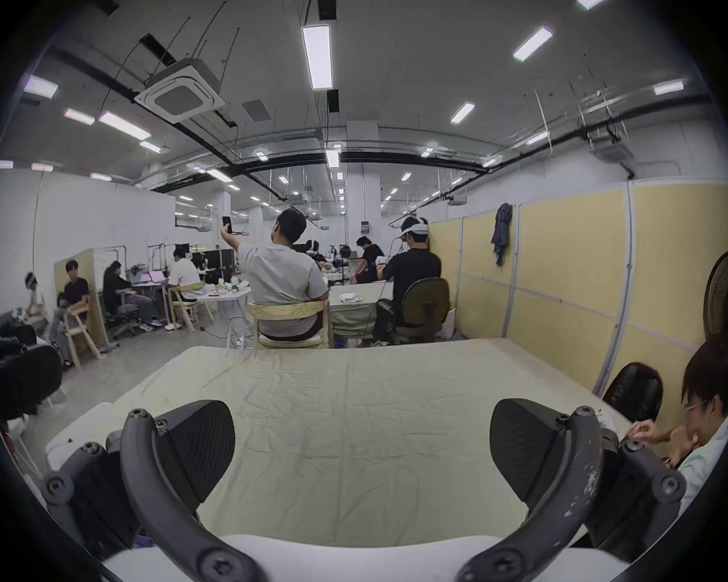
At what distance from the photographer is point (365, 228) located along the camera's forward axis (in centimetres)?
652.0

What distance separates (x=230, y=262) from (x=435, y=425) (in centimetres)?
736.1

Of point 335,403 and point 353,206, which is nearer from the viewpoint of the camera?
point 335,403

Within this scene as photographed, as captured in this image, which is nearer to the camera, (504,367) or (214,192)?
(504,367)

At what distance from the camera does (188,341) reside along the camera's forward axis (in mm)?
2354

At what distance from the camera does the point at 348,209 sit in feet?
21.10

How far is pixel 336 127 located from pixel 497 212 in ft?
21.94

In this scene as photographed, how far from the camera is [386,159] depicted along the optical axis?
5662mm

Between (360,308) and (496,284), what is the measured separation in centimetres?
130.5

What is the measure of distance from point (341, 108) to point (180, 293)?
20.289ft

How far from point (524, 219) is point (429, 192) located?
681.7 cm

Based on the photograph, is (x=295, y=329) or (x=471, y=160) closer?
(x=295, y=329)

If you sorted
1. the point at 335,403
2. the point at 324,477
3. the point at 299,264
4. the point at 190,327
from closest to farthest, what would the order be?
the point at 324,477 < the point at 335,403 < the point at 299,264 < the point at 190,327

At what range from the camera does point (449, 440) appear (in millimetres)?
545

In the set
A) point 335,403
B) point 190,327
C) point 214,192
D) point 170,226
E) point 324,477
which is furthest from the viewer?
point 214,192

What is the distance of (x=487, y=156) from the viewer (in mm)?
6375

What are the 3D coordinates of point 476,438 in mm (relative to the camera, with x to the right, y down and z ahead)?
(336, 441, 533)

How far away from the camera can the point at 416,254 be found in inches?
68.23

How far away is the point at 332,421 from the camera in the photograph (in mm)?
656

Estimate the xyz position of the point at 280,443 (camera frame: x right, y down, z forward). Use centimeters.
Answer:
(-24.7, 45.1, 54.5)

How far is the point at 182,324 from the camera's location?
2.89 metres

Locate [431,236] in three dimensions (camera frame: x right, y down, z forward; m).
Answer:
(1.058, -0.849, 3.376)

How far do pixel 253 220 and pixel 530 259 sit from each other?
25.985 feet
